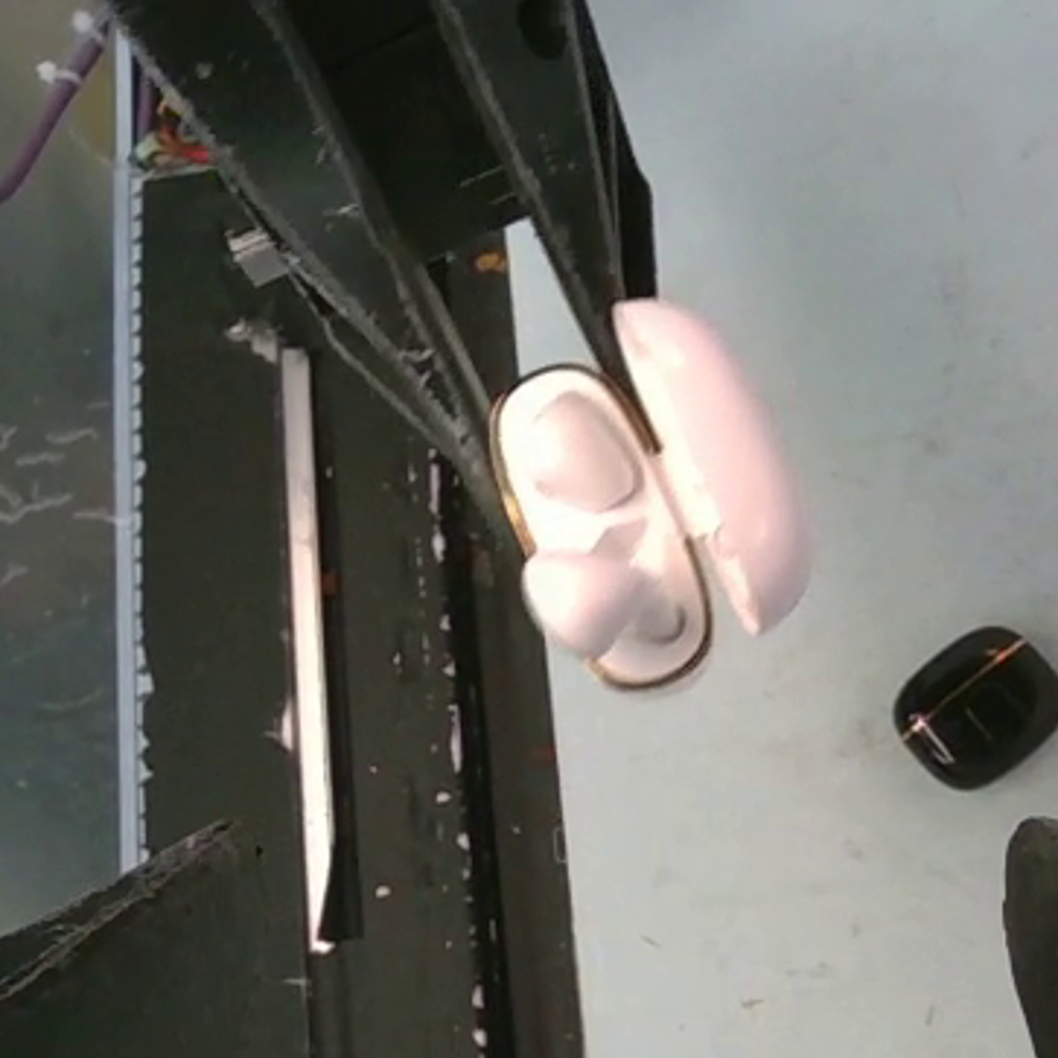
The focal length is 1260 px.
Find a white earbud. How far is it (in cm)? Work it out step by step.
Pixel: (587, 593)
Edge pixels: (553, 551), (620, 636)
Span in pixels = √((620 - 553)² + (636 - 551)²) = 108 px
Actual span ≈ 1.5 cm
Depth = focal length · actual span / span in pixels = 1260 · 1.5 / 108 = 17.5 cm
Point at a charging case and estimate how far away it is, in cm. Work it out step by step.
Pixel: (657, 517)
Edge pixels: (574, 365), (710, 636)
Span in pixels = √((710 - 574)² + (636 - 365)²) = 303 px
Actual span ≈ 4.7 cm
Depth = focal length · actual span / span in pixels = 1260 · 4.7 / 303 = 19.5 cm
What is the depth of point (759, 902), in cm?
42.4
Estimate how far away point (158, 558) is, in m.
0.479
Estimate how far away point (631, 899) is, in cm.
43.0
